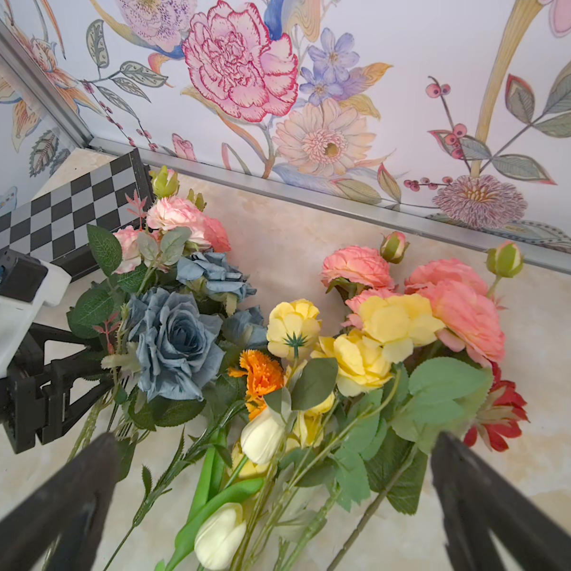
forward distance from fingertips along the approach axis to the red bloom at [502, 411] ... 12 cm
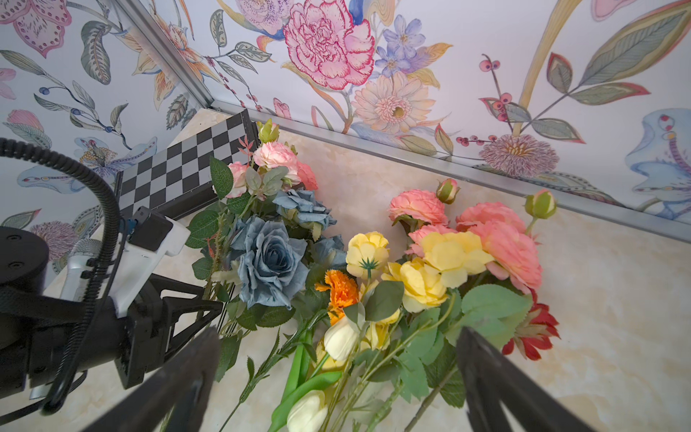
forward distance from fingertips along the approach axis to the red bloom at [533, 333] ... 10 cm
